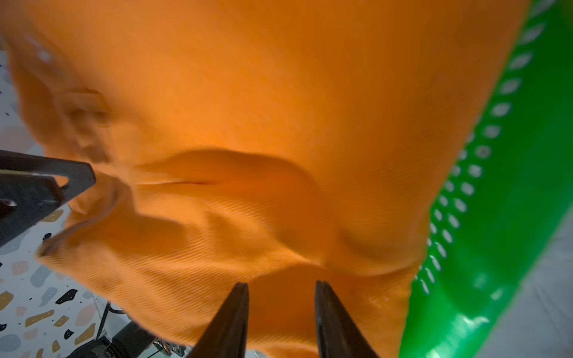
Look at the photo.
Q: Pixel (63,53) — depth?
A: It's 11.6 centimeters away.
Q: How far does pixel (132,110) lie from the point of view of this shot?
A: That's 11.2 centimeters.
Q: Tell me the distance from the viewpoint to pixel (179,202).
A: I'd say 11.8 centimeters.
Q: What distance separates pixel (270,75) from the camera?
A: Estimated at 8.7 centimeters.
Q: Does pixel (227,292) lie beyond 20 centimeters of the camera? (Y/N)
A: N.
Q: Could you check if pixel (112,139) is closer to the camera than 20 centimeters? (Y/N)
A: Y.
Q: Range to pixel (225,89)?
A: The depth is 9.2 centimeters.
